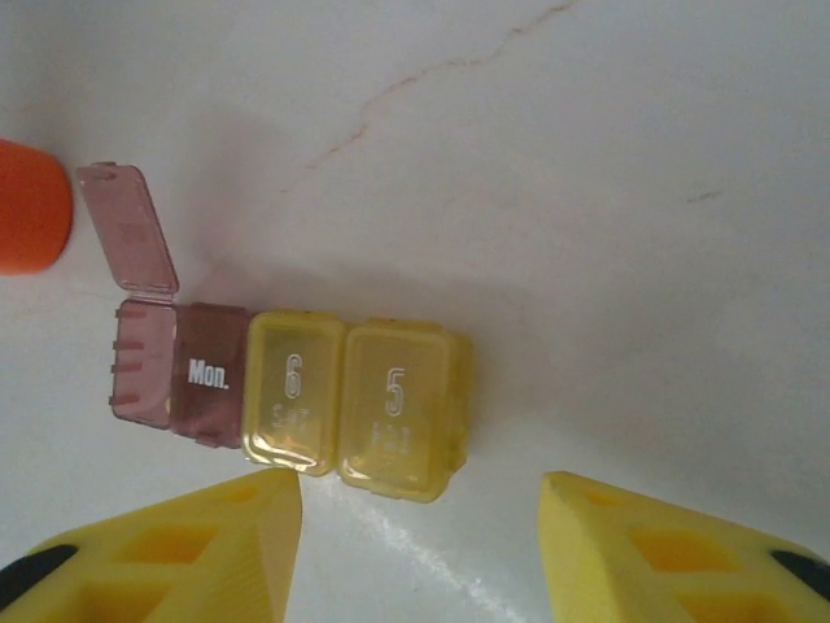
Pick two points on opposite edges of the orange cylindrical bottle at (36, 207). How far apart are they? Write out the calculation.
Physical span: about 4.8 cm
Edge pixels: (36, 149), (36, 271)
Apparent span = 271 - 149 = 122 px
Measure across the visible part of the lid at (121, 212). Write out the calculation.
Physical span: about 3.9 cm
Edge pixels: (105, 162), (148, 292)
Apparent span = sqrt((148 - 105)^2 + (292 - 162)^2) = 137 px
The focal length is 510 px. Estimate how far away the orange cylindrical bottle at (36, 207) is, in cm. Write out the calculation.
Depth = focal length * physical span / apparent span = 510 * 4.8 / 122 = 20.1 cm
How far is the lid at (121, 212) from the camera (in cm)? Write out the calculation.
Depth = focal length * physical span / apparent span = 510 * 3.9 / 137 = 14.5 cm
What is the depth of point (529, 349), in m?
0.131
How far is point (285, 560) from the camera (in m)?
0.086
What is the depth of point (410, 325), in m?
0.122
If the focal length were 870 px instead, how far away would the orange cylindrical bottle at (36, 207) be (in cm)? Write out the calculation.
Depth = focal length * physical span / apparent span = 870 * 4.8 / 122 = 34.2 cm
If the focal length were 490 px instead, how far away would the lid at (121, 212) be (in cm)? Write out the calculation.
Depth = focal length * physical span / apparent span = 490 * 3.9 / 137 = 13.9 cm
